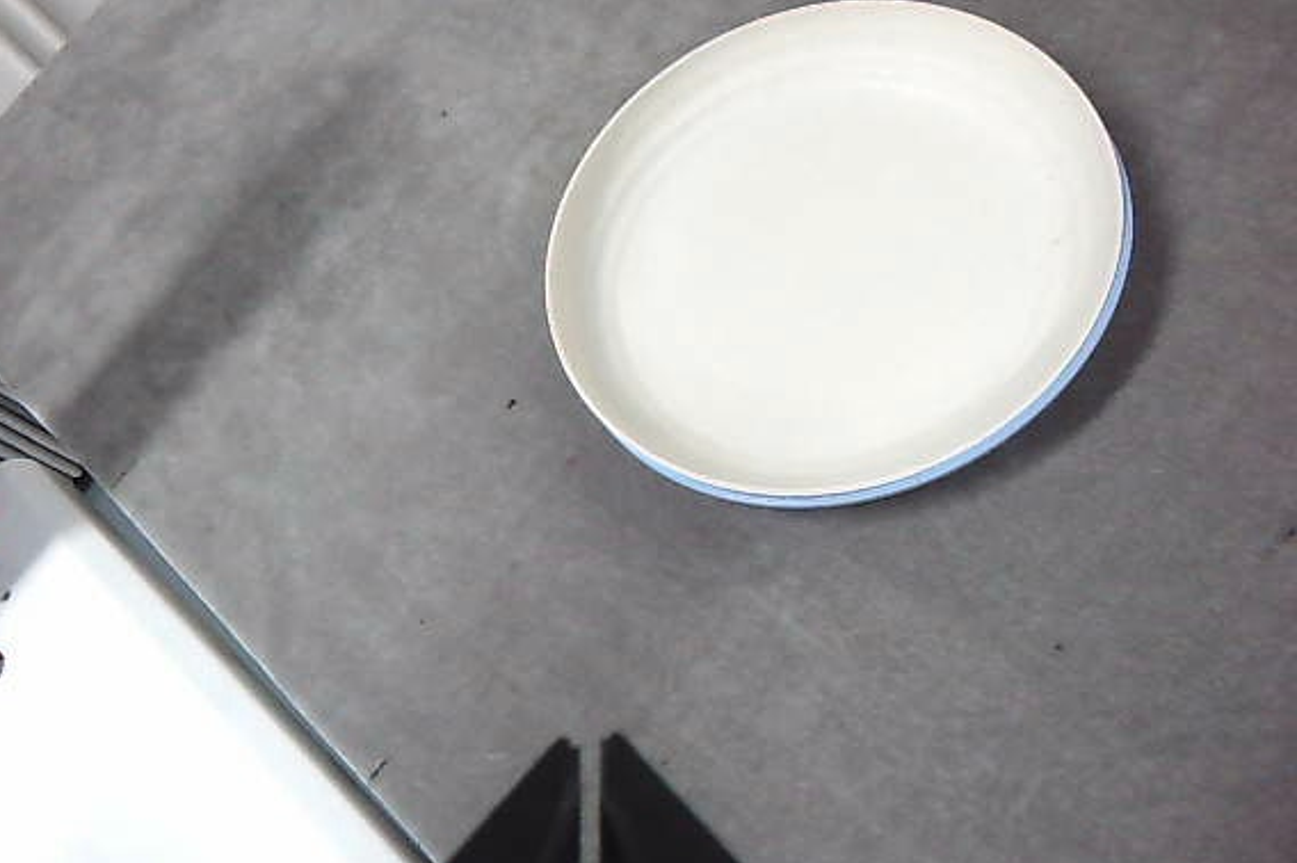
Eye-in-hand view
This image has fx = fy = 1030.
What depth does the camera see the white plate seen at column 836, row 254 at? Answer in a sentence.
Looking through the camera, the white plate seen at column 836, row 254 is about 39.1 cm away.
I'm about to grab the white plate seen at column 836, row 254. How wide is it? Answer in a sentence.
The real-world width of the white plate seen at column 836, row 254 is close to 19.9 cm.
